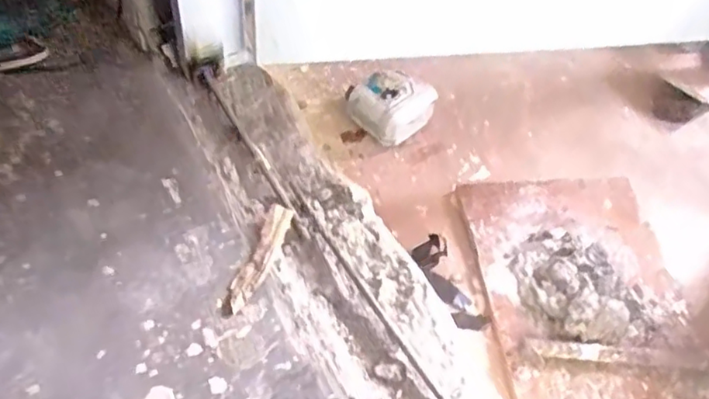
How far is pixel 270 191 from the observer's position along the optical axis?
0.845 meters

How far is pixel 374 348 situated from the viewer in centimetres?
68.1

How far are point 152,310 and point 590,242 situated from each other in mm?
820

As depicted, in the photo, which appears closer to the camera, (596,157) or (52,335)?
(52,335)

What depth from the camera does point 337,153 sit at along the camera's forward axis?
4.280ft

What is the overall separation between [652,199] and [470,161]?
389 millimetres

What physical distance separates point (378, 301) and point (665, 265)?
0.672 meters

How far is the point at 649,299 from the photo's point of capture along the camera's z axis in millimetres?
1057

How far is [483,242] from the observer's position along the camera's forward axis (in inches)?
44.55

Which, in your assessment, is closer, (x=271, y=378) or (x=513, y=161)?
(x=271, y=378)

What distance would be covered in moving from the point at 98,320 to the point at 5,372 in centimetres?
10.0

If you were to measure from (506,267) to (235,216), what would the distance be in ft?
1.752

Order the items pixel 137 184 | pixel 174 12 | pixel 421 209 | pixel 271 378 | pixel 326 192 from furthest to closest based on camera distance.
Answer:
pixel 421 209 → pixel 174 12 → pixel 137 184 → pixel 326 192 → pixel 271 378

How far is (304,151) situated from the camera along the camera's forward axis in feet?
2.956

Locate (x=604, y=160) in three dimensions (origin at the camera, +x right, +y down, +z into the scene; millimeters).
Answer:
(549, -86, 1343)

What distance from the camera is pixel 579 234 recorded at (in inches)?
46.00

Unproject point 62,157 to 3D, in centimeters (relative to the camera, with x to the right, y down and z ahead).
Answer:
(-42.7, -6.1, 89.4)

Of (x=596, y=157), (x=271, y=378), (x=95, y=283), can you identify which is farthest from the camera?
(x=596, y=157)

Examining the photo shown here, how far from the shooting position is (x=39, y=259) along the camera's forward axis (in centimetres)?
73.2

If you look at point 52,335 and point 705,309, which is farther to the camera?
point 705,309

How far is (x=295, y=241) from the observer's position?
2.494ft

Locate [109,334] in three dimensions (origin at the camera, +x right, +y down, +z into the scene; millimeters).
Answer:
(-265, 146, 662)

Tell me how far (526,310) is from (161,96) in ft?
2.247
